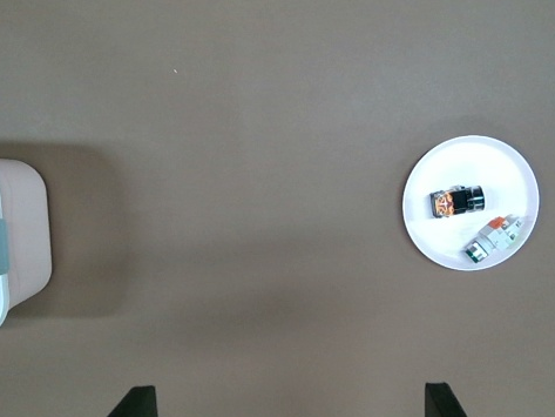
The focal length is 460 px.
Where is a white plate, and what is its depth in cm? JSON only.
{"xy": [467, 160], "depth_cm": 62.1}
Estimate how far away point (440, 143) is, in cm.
62.3
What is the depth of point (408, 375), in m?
0.673
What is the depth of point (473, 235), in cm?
63.6
